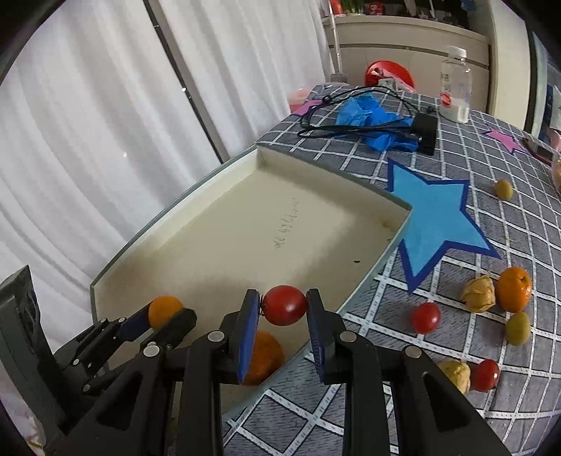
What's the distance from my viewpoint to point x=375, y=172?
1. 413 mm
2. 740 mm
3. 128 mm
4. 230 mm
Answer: 4.
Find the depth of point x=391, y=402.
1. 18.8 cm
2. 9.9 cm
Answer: 2.
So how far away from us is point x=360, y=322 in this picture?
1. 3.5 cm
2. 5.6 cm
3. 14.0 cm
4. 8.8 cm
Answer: 3.
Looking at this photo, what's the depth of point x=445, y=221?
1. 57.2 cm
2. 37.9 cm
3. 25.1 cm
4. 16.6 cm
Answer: 4.
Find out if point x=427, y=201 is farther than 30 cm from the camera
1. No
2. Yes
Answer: 1.
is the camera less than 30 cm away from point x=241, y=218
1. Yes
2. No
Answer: 1.
